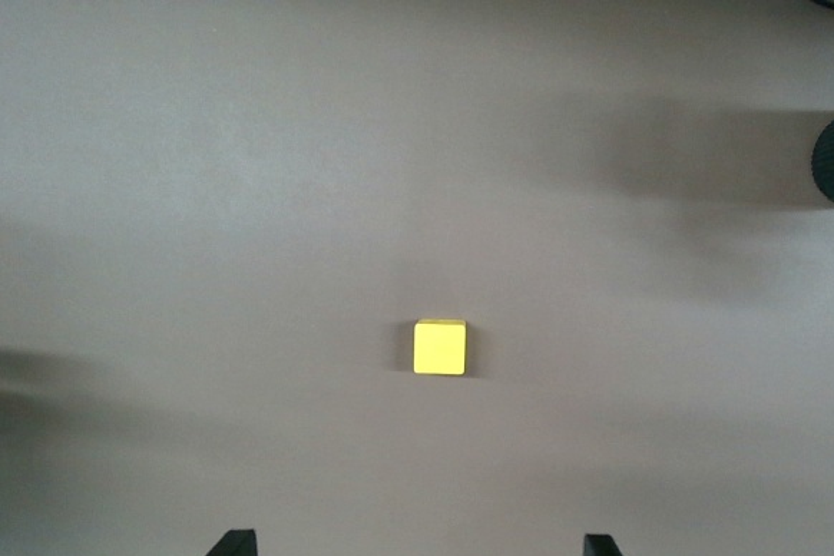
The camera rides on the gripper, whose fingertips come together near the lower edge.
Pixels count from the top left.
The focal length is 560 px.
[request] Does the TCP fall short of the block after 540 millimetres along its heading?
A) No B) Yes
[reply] A) No
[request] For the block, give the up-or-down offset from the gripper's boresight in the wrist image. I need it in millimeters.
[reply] Up 11 millimetres.
